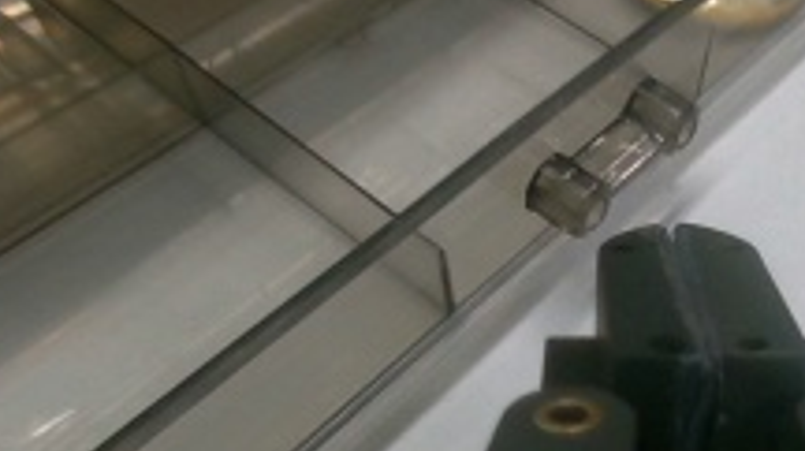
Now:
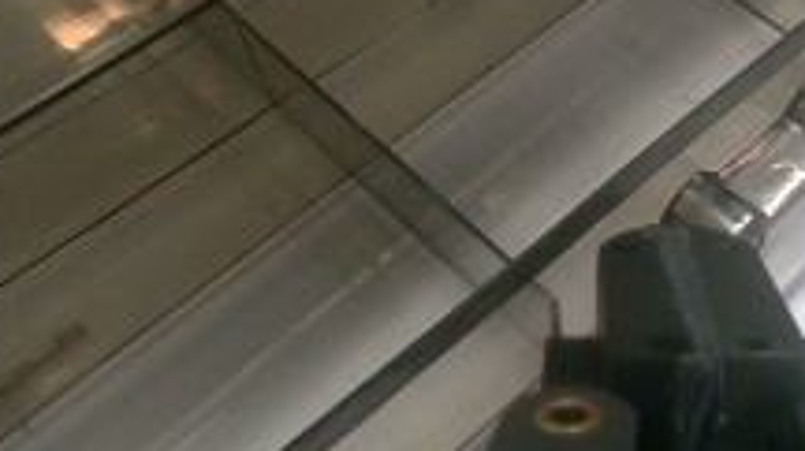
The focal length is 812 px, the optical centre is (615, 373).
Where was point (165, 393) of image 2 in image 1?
[32, 277]
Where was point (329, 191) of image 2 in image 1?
[181, 134]
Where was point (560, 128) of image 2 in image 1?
[374, 87]
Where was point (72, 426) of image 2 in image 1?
out of view
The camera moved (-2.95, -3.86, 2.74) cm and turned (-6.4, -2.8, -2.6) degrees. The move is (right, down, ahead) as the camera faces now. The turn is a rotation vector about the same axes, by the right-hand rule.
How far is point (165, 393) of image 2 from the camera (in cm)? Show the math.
Same point in image 1: (32, 277)
Lens distortion: small
Corrected for the turn = (32, 277) rotated by (6.4, 2.8, 2.6) degrees = (86, 163)
Shift in y = 163 - 393 = -230 px
Pixels from centre = 163 - 373 = -210 px
Depth = (focal length · move down - pixels from centre · move ahead) / shift = (812 · (-3.86) - (-210) · 2.74) / (-230) = (-3134.32 - (-575.4)) / (-230) = -2558.92 / (-230) = 11.1 cm
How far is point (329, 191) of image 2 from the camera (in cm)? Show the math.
Same point in image 1: (181, 134)
Lens distortion: small
Corrected for the turn = (181, 134) rotated by (6.4, 2.8, 2.6) degrees = (228, 20)
Shift in y = 20 - 191 = -171 px
Pixels from centre = 20 - 373 = -353 px
Depth = (focal length · move down - pixels from centre · move ahead) / shift = (812 · (-3.86) - (-353) · 2.74) / (-171) = (-3134.32 - (-967.22)) / (-171) = -2167.1 / (-171) = 12.7 cm
